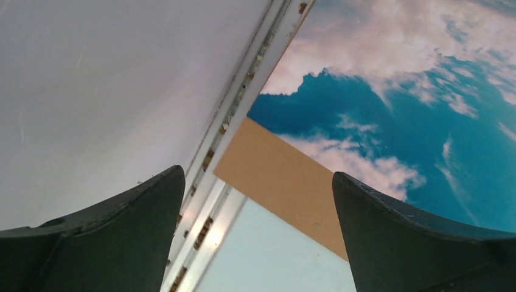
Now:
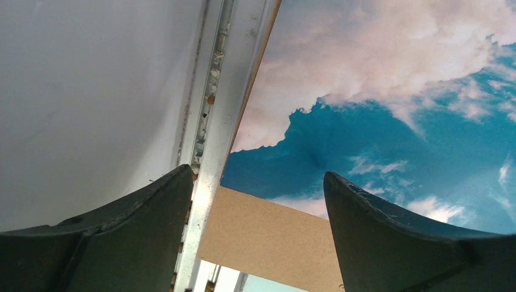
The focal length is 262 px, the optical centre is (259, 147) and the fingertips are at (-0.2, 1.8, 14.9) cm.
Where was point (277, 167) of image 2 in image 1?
[287, 111]
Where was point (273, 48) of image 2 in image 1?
[302, 32]
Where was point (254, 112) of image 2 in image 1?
[281, 69]
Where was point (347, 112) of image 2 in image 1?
[341, 81]
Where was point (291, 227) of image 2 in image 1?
[287, 162]
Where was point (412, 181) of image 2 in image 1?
[380, 142]
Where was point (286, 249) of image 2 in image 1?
[280, 180]
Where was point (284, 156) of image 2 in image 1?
[294, 103]
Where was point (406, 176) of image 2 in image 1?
[376, 136]
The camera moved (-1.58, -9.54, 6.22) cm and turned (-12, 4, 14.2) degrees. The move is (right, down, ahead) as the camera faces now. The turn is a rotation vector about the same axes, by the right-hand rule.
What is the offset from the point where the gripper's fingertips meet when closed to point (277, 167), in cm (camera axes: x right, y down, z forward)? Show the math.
In image 1: (287, 111)
Lens distortion: small
With the camera's turn undone = (287, 111) rotated by (12, -4, -14.2) degrees = (253, 49)
Parallax in y = 49 - 167 = -118 px
Pixels from centre = 49 - 147 = -98 px
Depth = (focal length * move down - pixels from centre * move ahead) / parallax = (262 * (-9.54) - (-98) * 6.22) / (-118) = (-2499.48 - (-609.56)) / (-118) = -1889.92 / (-118) = 16.0 cm
Right of the camera = (x - centre x) * depth / focal length = (277 - 259) * 16.0 / 262 = 1.1 cm
Down from the camera = (y - centre y) * depth / focal length = (167 - 147) * 16.0 / 262 = 1.2 cm
From the fingertips = (right, down, depth) - fingertips = (1.1, 1.2, 16.0) - (-0.2, 1.8, 14.9) = (1.3, -0.6, 1.1) cm
Would closing now pinch that exact spot? maybe
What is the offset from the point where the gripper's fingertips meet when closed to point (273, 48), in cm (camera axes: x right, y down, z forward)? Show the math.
In image 1: (302, 32)
Lens distortion: small
With the camera's turn undone = (302, 32) rotated by (12, -4, -14.2) degrees = (247, -46)
Parallax in y = -46 - 48 = -94 px
Pixels from centre = -46 - 147 = -193 px
Depth = (focal length * move down - pixels from centre * move ahead) / parallax = (262 * (-9.54) - (-193) * 6.22) / (-94) = (-2499.48 - (-1200.46)) / (-94) = -1299.02 / (-94) = 13.8 cm
Right of the camera = (x - centre x) * depth / focal length = (273 - 259) * 13.8 / 262 = 0.7 cm
Down from the camera = (y - centre y) * depth / focal length = (48 - 147) * 13.8 / 262 = -5.2 cm
From the fingertips = (right, down, depth) - fingertips = (0.7, -5.2, 13.8) - (-0.2, 1.8, 14.9) = (0.9, -7.0, -1.1) cm
Would closing now pinch that exact spot? no
